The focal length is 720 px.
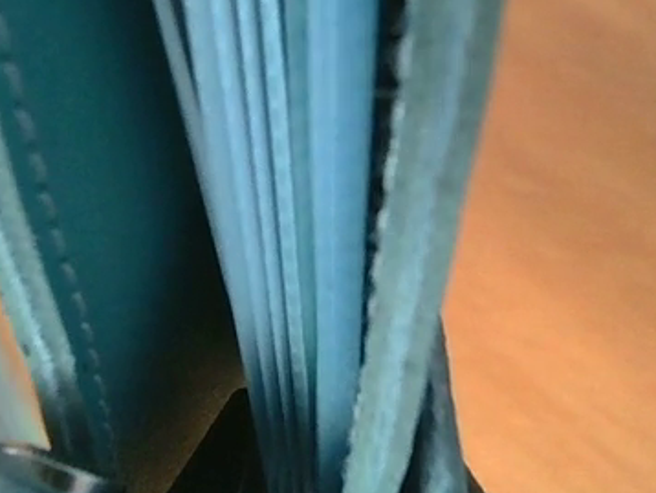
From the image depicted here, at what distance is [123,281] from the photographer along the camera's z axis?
0.074 metres

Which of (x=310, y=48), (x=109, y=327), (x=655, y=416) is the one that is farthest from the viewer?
(x=655, y=416)

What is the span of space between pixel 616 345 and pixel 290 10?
1.378 ft

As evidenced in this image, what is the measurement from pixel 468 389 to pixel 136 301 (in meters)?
0.381

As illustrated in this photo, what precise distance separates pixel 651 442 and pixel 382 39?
413 millimetres

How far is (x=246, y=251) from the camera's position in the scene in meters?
0.063

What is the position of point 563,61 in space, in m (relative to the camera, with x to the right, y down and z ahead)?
(0.165, -0.130, 0.496)

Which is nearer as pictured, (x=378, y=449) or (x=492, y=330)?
(x=378, y=449)

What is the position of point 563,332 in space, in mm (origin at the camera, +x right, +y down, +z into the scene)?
(140, 50, 437)

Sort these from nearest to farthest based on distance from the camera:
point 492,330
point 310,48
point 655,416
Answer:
point 310,48
point 655,416
point 492,330

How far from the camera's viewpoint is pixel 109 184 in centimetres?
6.9

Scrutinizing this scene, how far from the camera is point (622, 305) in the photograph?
43.5 centimetres

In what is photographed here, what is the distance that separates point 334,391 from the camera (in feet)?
0.207

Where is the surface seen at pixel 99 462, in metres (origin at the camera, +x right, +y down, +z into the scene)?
(-0.024, 0.022, 0.077)

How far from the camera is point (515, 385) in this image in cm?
43.2

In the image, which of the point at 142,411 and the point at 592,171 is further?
the point at 592,171

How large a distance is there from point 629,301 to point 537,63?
0.176 meters

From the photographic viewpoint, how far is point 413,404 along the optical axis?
61 millimetres

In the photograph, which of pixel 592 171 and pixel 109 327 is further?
pixel 592 171

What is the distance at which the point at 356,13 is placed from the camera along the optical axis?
0.165 feet

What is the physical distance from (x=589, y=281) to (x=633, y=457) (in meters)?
0.101

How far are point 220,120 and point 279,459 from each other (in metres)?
0.035

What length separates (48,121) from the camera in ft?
0.196
